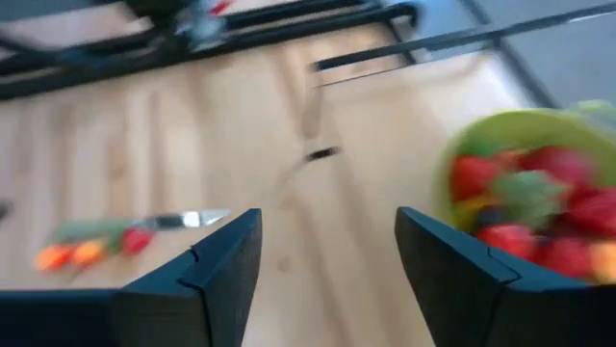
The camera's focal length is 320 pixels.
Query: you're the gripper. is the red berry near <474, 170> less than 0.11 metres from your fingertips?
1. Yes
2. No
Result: 2.
